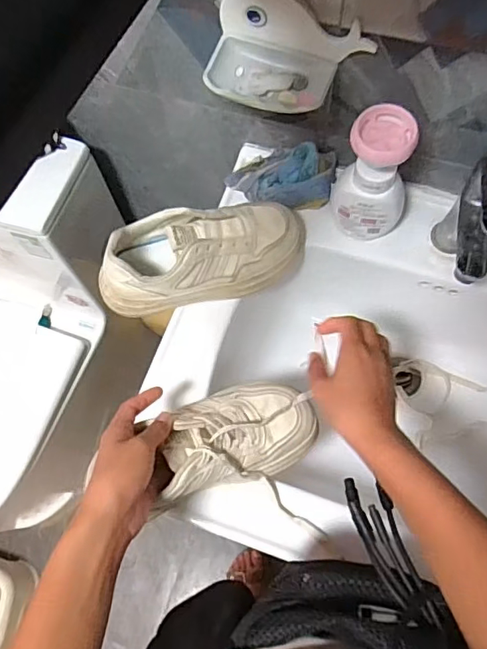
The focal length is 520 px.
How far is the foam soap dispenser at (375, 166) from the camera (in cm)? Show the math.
Endpoints: (387, 103), (360, 239)
True size ≈ 15.7 cm
Size in the image = √((387 − 360)² + (239 − 103)²) = 139 px
Distance from the camera = focal length × true size ÷ size in the image = 520 × 15.7 ÷ 139 = 58.7 cm
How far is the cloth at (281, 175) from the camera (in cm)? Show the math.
Endpoints: (227, 178), (330, 195)
True size ≈ 13.1 cm
Size in the image = √((330 − 227)² + (195 − 178)²) = 104 px
Distance from the camera = focal length × true size ÷ size in the image = 520 × 13.1 ÷ 104 = 65.5 cm
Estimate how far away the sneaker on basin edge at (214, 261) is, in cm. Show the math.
Endpoints: (98, 275), (305, 232)
True size ≈ 24.4 cm
Size in the image = √((305 − 98)² + (275 − 232)²) = 211 px
Distance from the camera = focal length × true size ÷ size in the image = 520 × 24.4 ÷ 211 = 60.1 cm
